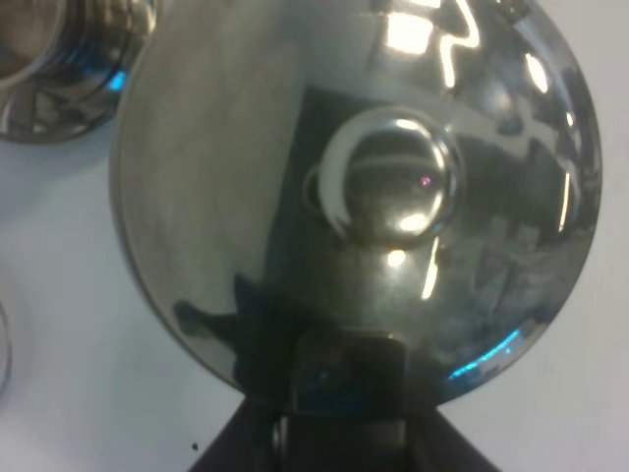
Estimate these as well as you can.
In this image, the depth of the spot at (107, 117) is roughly 22 centimeters.
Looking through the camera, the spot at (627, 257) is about 22 centimeters away.
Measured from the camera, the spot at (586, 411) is 23 centimeters away.
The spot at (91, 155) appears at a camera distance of 22 centimeters.
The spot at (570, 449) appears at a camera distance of 24 centimeters.
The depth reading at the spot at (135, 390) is 25 centimeters.
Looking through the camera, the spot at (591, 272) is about 22 centimeters away.
